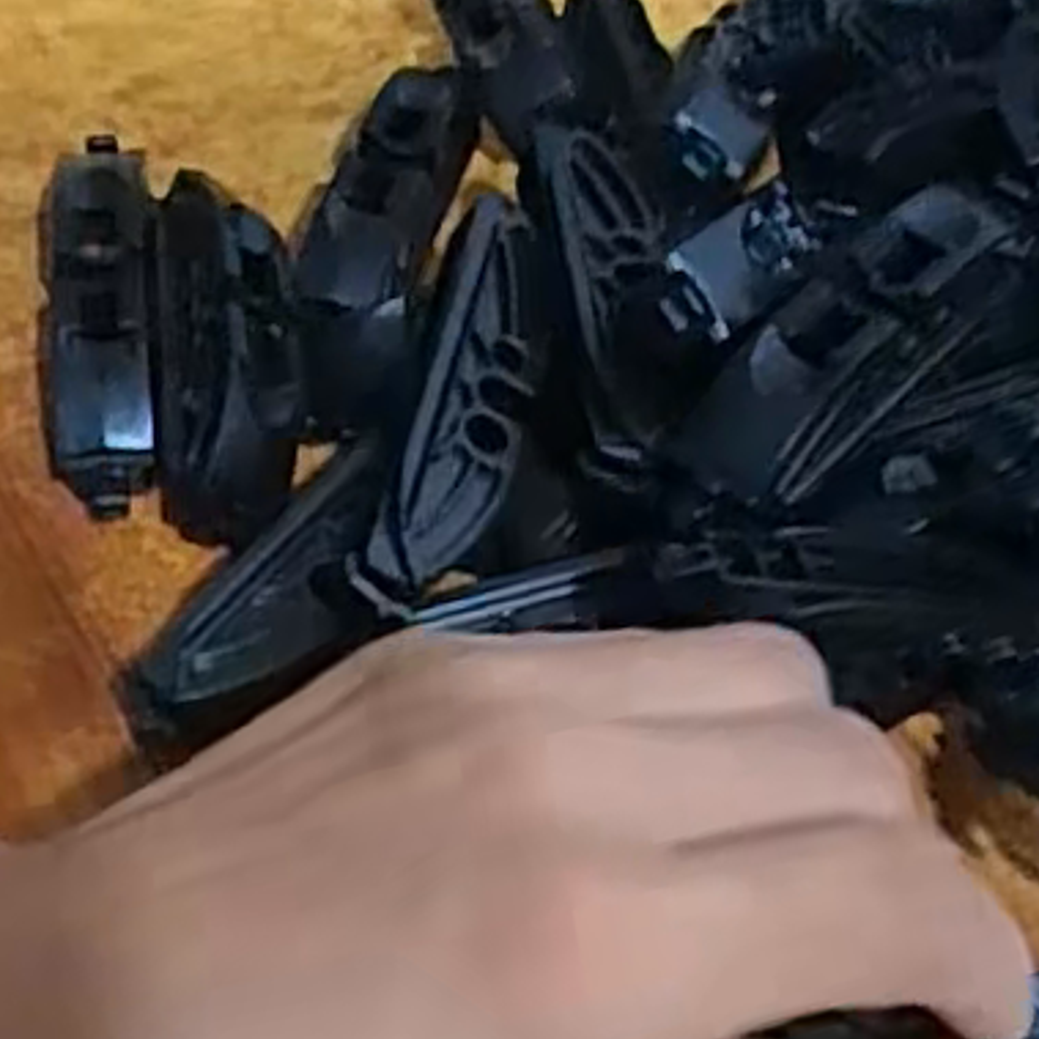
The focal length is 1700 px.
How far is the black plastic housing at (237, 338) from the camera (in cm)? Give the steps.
Endpoints: (223, 188), (227, 550)
Real size ~ 6.1 cm
Apparent size = sqrt((227 - 223)**2 + (550 - 188)**2) = 362 px
Depth = focal length * real size / apparent size = 1700 * 6.1 / 362 = 28.6 cm
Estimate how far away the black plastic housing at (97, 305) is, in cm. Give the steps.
Endpoints: (97, 136), (99, 520)
Real size ~ 6.6 cm
Apparent size = sqrt((99 - 97)**2 + (520 - 136)**2) = 384 px
Depth = focal length * real size / apparent size = 1700 * 6.6 / 384 = 29.2 cm
